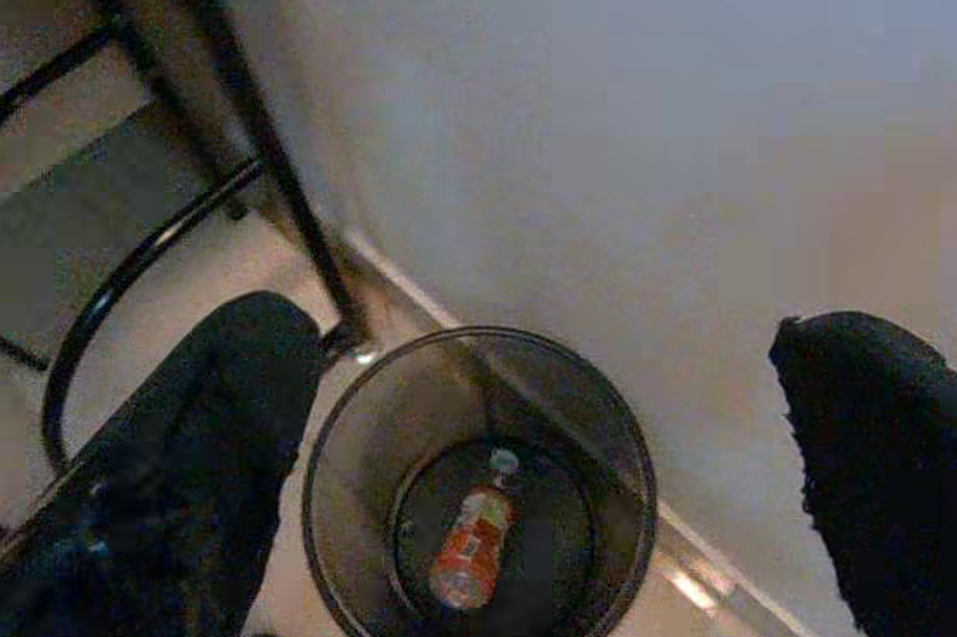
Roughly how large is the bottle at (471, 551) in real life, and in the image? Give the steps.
Actual span: about 15.6 cm
Opposite edges: (453, 608), (505, 451)
Apparent span = sqrt((505 - 453)^2 + (608 - 451)^2) = 165 px
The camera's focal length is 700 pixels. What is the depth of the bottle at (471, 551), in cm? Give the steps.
Depth = focal length * actual span / apparent span = 700 * 15.6 / 165 = 66.2 cm
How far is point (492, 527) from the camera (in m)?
0.663
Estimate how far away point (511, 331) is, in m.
0.556
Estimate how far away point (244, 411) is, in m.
0.078
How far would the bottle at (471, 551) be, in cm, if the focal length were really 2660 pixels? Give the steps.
Depth = focal length * actual span / apparent span = 2660 * 15.6 / 165 = 251.5 cm
